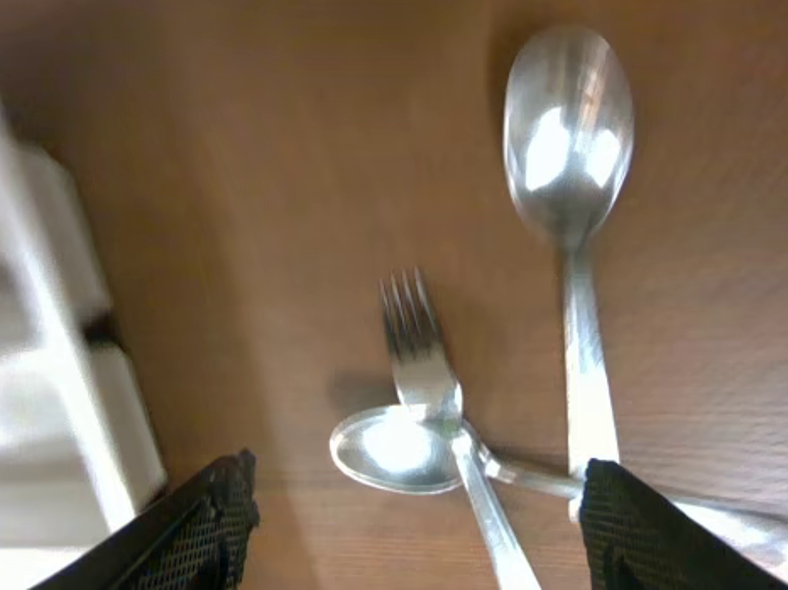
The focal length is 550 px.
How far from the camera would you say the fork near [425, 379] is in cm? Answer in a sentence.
From the look of it, the fork near [425, 379] is 24.5 centimetres from the camera.
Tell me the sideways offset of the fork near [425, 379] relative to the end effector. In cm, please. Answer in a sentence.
The arm's lateral step to align the jaws with the fork near [425, 379] is 0.5 centimetres to the right.
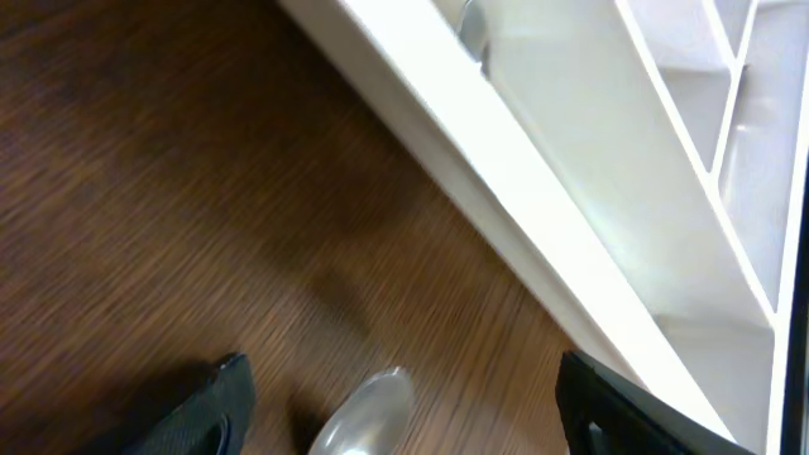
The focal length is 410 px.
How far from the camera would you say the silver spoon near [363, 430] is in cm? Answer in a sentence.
From the look of it, the silver spoon near [363, 430] is 11.3 centimetres from the camera.
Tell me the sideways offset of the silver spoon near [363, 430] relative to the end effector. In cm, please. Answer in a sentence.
The arm's lateral step to align the jaws with the silver spoon near [363, 430] is 1.1 centimetres to the left.
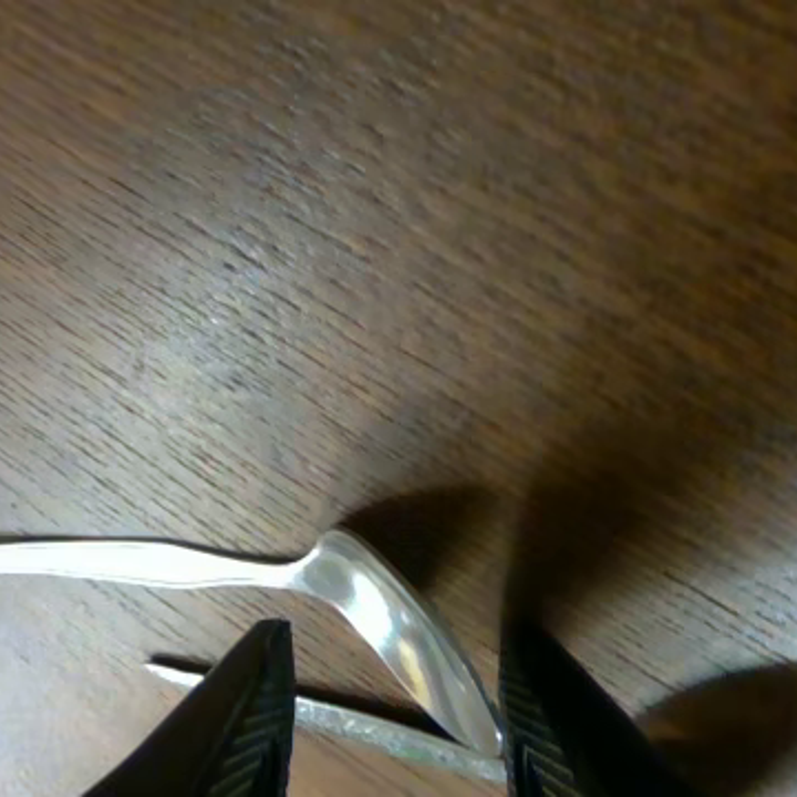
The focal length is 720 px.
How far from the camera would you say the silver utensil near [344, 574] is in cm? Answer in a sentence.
From the look of it, the silver utensil near [344, 574] is 10.5 centimetres from the camera.
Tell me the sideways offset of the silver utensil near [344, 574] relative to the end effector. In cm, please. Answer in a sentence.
The arm's lateral step to align the jaws with the silver utensil near [344, 574] is 0.8 centimetres to the left.
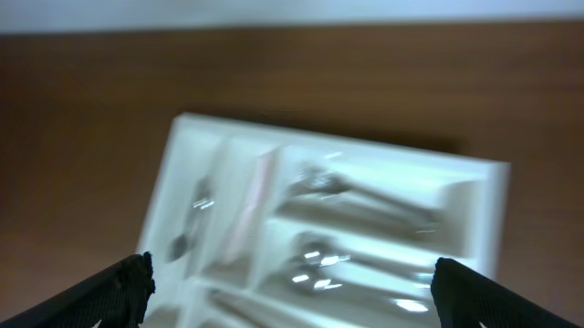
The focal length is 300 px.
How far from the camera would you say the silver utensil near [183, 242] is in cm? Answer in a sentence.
From the look of it, the silver utensil near [183, 242] is 46.0 centimetres from the camera.
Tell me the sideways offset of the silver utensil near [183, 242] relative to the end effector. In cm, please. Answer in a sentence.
The arm's lateral step to align the jaws with the silver utensil near [183, 242] is 16.6 centimetres to the left.
